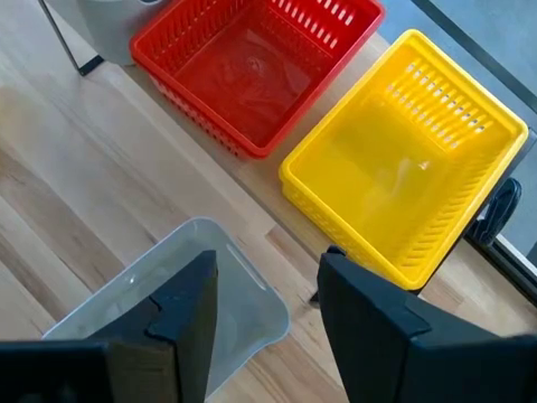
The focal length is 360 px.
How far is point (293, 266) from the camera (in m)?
0.428
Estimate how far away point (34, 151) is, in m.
0.415
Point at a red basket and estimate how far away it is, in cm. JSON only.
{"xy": [243, 57], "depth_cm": 35.0}
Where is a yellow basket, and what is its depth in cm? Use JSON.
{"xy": [392, 171], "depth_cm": 30.1}
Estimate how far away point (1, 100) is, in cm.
42.3
